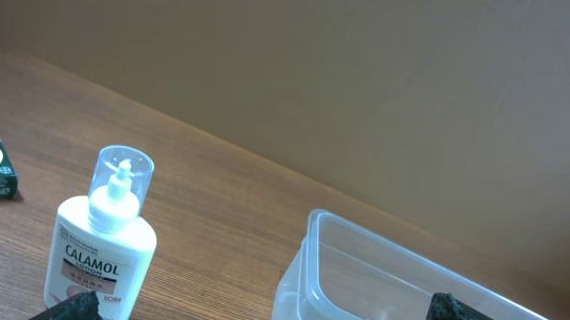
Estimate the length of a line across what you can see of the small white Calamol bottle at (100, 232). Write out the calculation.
True size ≈ 5.8 cm
Opposite edges: (57, 217), (152, 252)
Size in pixels = √((152 - 57)² + (252 - 217)²) = 101 px
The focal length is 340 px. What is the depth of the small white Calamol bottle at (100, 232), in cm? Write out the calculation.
Distance from the camera = focal length · true size / size in pixels = 340 · 5.8 / 101 = 19.5 cm
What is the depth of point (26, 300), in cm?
23.9
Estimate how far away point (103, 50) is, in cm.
54.4
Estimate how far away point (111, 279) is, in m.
0.209
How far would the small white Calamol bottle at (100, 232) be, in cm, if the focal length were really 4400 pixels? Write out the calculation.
Distance from the camera = focal length · true size / size in pixels = 4400 · 5.8 / 101 = 252.7 cm
